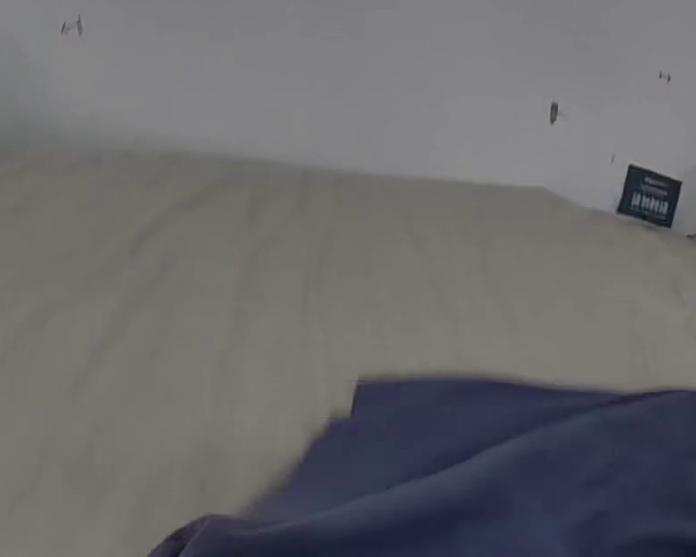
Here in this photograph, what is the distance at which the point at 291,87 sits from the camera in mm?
961

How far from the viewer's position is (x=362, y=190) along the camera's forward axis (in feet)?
2.754

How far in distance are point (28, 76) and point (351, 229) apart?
78.1cm

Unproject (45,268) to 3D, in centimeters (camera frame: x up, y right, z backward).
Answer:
(1.7, -30.9, -45.7)

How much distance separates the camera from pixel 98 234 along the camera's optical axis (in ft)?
1.785

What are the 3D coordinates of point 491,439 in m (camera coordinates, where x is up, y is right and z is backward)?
(-0.107, 0.106, -0.342)

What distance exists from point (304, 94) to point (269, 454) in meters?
0.815

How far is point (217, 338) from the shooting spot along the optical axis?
403mm

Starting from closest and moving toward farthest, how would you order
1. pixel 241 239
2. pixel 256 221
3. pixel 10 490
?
pixel 10 490 → pixel 241 239 → pixel 256 221

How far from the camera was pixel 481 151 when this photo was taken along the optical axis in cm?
104.9

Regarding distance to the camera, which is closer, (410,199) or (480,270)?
(480,270)

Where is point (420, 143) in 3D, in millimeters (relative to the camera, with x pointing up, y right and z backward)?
(274, 157, -1032)

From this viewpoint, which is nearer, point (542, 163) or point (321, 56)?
point (321, 56)

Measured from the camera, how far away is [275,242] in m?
0.590

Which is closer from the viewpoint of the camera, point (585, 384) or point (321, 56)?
point (585, 384)

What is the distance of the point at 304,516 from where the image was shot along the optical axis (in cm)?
25.7

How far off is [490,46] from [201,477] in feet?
3.180

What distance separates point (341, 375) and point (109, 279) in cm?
24.9

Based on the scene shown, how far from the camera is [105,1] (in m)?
0.835

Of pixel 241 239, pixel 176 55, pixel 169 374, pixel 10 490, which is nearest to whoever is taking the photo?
pixel 10 490

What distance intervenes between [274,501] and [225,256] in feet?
1.045

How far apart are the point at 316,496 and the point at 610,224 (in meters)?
0.933

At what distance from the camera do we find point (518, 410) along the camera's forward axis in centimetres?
37.9
